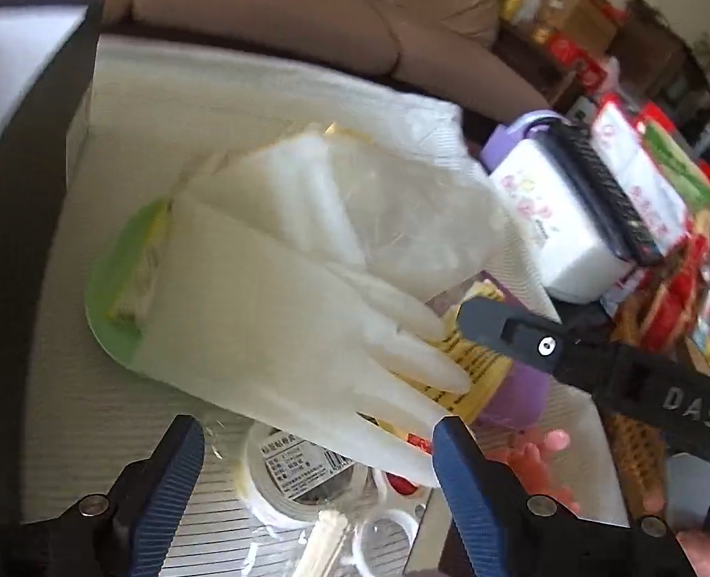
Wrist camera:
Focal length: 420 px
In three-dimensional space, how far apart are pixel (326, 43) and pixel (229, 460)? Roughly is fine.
823mm
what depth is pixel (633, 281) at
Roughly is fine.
459mm
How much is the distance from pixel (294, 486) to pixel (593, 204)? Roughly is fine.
433mm
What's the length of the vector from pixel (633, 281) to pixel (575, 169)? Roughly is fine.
163mm
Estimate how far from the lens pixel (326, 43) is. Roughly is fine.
758mm
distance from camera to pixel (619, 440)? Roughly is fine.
345mm
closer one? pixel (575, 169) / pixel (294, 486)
pixel (294, 486)
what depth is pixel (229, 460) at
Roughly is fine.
188mm
